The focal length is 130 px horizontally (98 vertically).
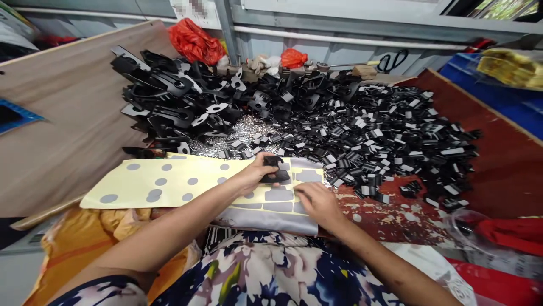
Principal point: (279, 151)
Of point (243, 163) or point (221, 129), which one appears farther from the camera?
point (221, 129)

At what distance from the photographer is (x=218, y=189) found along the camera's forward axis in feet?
0.84

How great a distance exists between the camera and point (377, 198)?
0.39 m

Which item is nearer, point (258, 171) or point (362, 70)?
point (258, 171)

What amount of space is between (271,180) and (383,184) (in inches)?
14.55

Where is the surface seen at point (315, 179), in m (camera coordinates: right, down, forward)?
(0.109, 0.111, 0.397)

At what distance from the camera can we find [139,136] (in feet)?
1.42

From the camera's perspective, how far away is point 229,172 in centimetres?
40.5

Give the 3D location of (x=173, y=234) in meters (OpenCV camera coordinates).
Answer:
(-0.169, 0.178, 0.213)

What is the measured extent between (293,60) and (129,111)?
656mm

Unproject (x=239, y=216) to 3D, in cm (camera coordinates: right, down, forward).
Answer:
(-9.8, 22.0, 33.7)

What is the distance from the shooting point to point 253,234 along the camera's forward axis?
31.6 centimetres

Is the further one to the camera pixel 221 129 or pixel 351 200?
pixel 221 129

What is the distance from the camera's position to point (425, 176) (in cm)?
43.7

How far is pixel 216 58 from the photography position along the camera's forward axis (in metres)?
0.61

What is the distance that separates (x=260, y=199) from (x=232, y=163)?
16.5 centimetres

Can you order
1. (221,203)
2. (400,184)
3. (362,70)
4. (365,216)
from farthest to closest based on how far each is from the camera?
(362,70)
(400,184)
(365,216)
(221,203)

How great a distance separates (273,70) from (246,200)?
724 mm

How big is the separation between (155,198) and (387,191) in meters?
0.66

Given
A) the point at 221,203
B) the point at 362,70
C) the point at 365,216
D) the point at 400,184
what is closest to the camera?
the point at 221,203

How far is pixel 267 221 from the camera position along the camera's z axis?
0.33 metres

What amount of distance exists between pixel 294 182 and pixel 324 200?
0.12 m

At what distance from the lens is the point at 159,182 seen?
0.37 metres
